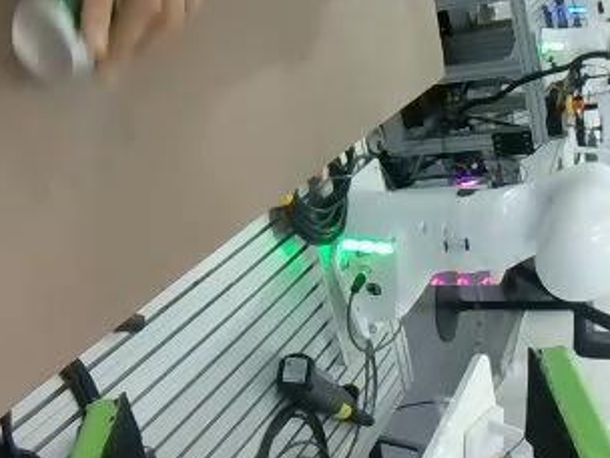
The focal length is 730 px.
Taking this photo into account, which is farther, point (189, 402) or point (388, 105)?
point (388, 105)

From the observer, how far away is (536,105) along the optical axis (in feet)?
8.295

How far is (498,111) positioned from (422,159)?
38.0 cm

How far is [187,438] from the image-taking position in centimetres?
74.9

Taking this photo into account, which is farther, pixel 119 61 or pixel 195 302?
pixel 195 302

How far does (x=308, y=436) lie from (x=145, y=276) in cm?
53.7

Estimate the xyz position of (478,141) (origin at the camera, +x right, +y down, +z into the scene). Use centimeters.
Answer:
(66.8, -33.1, 273.4)

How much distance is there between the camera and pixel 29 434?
0.569 m

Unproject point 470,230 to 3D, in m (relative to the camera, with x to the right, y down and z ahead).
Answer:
(0.218, 0.003, 0.943)

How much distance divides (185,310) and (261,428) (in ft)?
0.675

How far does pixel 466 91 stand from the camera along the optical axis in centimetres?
289.7

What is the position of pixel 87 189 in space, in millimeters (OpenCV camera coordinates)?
(-139, -24, 452)

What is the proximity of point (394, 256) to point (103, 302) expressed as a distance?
1.910 feet

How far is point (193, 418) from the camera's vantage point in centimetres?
75.8

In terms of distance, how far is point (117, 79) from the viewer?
476 millimetres

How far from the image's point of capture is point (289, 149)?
2.200 feet

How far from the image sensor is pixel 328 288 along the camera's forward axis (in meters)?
1.005

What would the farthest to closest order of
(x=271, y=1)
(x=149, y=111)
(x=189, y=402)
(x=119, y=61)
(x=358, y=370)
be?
(x=358, y=370)
(x=189, y=402)
(x=271, y=1)
(x=149, y=111)
(x=119, y=61)

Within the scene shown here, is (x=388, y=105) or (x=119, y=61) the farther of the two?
(x=388, y=105)

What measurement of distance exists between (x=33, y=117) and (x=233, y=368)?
1.564 feet

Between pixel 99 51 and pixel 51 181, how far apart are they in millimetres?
90

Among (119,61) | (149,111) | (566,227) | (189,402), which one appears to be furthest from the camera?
(566,227)

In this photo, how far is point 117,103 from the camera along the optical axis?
0.477 m
